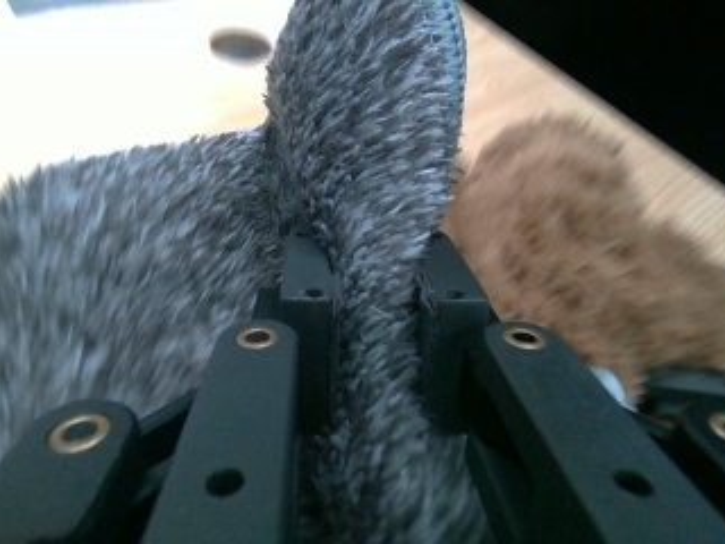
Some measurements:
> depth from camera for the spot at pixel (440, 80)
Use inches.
3.8
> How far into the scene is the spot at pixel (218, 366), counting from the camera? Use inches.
2.7
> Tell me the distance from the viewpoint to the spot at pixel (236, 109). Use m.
0.338
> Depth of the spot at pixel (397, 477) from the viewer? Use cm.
8.6
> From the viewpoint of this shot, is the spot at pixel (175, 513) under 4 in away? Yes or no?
Yes.
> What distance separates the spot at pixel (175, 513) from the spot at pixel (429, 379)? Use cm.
5.1
